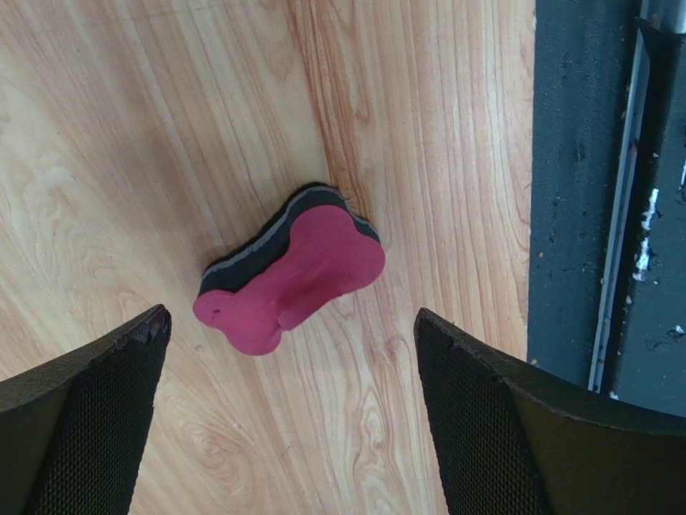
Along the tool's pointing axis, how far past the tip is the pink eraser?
about 2.1 cm
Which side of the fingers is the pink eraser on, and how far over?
0.4 cm right
